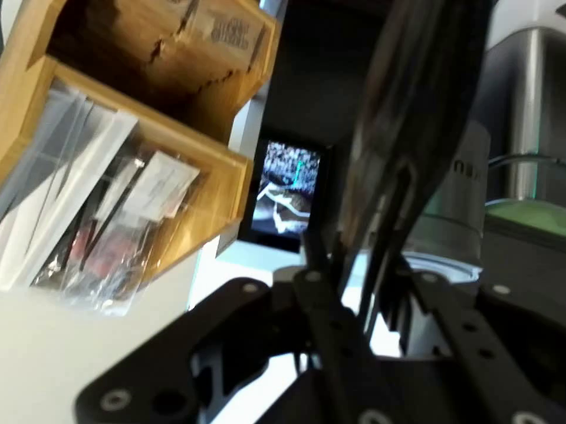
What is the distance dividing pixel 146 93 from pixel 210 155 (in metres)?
0.15

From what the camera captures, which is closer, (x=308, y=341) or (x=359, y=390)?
(x=359, y=390)

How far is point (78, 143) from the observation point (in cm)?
32.1

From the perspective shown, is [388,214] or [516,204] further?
[516,204]

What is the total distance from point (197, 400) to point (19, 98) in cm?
28.7

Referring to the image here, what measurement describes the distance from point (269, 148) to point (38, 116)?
255 mm

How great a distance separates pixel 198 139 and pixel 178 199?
2.88 inches

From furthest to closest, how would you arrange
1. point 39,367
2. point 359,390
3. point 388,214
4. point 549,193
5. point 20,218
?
1. point 39,367
2. point 549,193
3. point 20,218
4. point 388,214
5. point 359,390

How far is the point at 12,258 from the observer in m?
0.36

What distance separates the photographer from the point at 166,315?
3.425 ft

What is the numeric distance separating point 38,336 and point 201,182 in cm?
75.7

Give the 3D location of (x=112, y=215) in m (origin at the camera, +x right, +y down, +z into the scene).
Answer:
(-0.153, 0.003, 0.382)

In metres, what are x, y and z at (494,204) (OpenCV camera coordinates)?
(0.246, -0.009, 0.515)

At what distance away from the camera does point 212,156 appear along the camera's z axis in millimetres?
363

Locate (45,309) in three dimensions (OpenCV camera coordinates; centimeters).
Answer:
(-52.2, 21.4, 92.9)

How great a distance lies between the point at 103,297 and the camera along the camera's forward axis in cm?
42.0

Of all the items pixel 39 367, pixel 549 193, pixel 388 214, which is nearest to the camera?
pixel 388 214

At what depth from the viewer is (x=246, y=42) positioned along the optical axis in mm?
376

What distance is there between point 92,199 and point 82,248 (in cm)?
5.4

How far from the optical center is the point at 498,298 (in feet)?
0.39

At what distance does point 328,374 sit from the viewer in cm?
8.1

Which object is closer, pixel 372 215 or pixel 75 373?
pixel 372 215

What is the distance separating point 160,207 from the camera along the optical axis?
1.295ft
